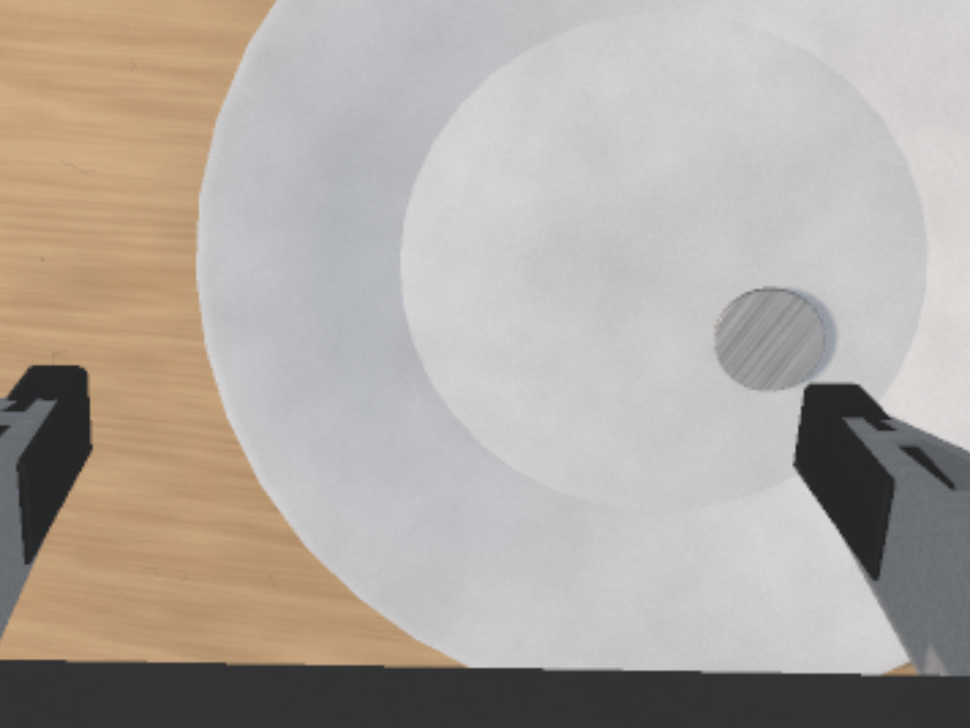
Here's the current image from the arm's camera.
### wrist cam says up or down from the gripper axis for the plate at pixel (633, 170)?
up

### Would lining up on the coin mean heading right? (yes/no)
yes

### How far is the spot at pixel (83, 156) from the fingertips, broken down into sideways, up-down and forward-back? (Unit: m) Round it. Leave out the unit. Positive means right and down and forward.
[-0.09, -0.01, 0.13]

### The spot at pixel (701, 64): nearer than 0.063m to the end effector's fingertips? (yes/no)
no

### My fingers vs the plate: how far apart, left to right? (Unit: m) Round it. Leave out the unit. Use signs: + is right.
0.05

